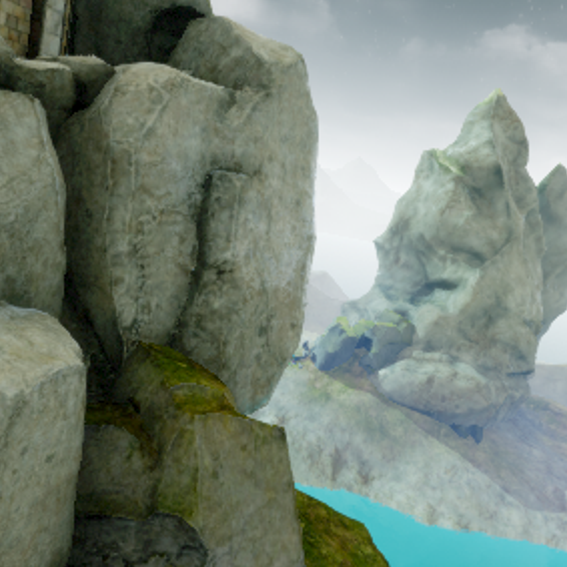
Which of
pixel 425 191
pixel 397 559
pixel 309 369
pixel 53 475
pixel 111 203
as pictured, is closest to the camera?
pixel 53 475

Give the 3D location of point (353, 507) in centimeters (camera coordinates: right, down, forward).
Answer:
(494, 1644, 4698)

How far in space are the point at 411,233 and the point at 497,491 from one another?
2565 centimetres

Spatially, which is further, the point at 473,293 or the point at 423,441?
the point at 473,293

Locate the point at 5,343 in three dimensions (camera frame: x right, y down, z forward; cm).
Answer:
(-482, 104, 1065)

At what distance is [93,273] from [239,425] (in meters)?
4.94

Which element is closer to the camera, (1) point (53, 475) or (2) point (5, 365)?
(2) point (5, 365)

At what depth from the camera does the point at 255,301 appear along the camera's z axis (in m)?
17.6

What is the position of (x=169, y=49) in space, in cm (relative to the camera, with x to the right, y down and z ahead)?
(-378, -758, 2077)

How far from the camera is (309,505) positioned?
18285 millimetres

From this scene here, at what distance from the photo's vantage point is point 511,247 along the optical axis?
60.3 m

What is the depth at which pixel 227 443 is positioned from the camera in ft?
45.5

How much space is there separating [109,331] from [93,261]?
5.64ft

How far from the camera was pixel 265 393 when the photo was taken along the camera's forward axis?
19.0m

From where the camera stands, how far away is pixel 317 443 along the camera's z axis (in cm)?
5060

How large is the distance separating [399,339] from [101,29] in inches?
1666

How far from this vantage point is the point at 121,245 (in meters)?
14.6

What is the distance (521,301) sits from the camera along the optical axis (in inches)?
2338

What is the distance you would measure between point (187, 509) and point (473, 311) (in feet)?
159

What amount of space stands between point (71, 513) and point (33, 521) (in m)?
1.45

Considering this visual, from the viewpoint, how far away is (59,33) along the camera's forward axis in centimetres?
1733

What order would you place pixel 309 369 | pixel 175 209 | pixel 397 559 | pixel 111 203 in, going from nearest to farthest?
pixel 111 203, pixel 175 209, pixel 397 559, pixel 309 369
